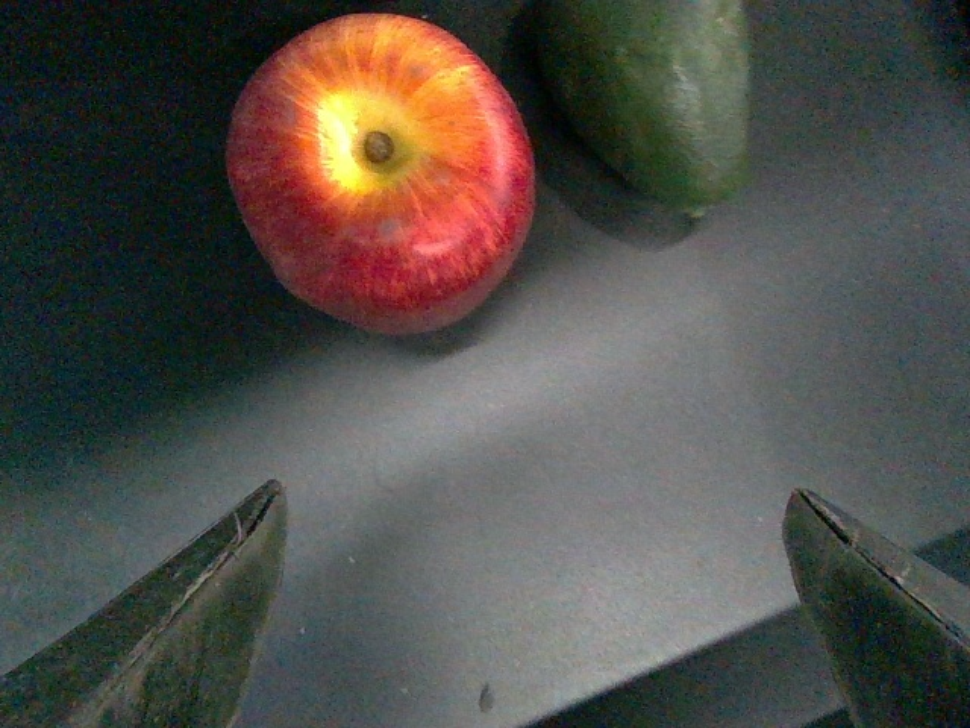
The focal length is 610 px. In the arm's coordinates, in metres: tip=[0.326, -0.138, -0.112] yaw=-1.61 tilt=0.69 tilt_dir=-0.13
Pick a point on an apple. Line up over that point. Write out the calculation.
Apple: pixel (379, 167)
Going straight down, the gripper lands at: (484, 487)
Offset right in the picture ≈ -0.031 m
Offset up in the picture ≈ 0.071 m
Picture right, in the arm's axes = (cos(yaw), sin(yaw)) = (cos(-1.61), sin(-1.61)) = (-0.039, -0.999)
Picture up, in the arm's axes = (-sin(yaw), cos(yaw)) = (0.999, -0.039)
Move = offset right × picture right + offset up × picture up = -0.031 × (-0.039, -0.999) + 0.071 × (0.999, -0.039) = (0.072, 0.028) m
Target = tip + move = (0.326, -0.138) + (0.072, 0.028) = (0.398, -0.110) m
Distance to move = √(0.072² + 0.028²) = 0.077 m
Lined up already (within 0.02 m)? 0.077 ≥ 0.02, so no
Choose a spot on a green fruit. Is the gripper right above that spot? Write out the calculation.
Green fruit: pixel (653, 90)
Going straight down, the gripper lands at: (484, 487)
Offset right in the picture ≈ 0.038 m
Offset up in the picture ≈ 0.105 m
Picture right, in the arm's axes = (cos(yaw), sin(yaw)) = (cos(-1.61), sin(-1.61)) = (-0.039, -0.999)
Picture up, in the arm's axes = (-sin(yaw), cos(yaw)) = (0.999, -0.039)
Move = offset right × picture right + offset up × picture up = 0.038 × (-0.039, -0.999) + 0.105 × (0.999, -0.039) = (0.103, -0.042) m
Target = tip + move = (0.326, -0.138) + (0.103, -0.042) = (0.429, -0.180) m
Distance to move = √(0.103² + (-0.042)²) = 0.111 m
Lined up (within 0.02 m)? 0.111 ≥ 0.02, so no
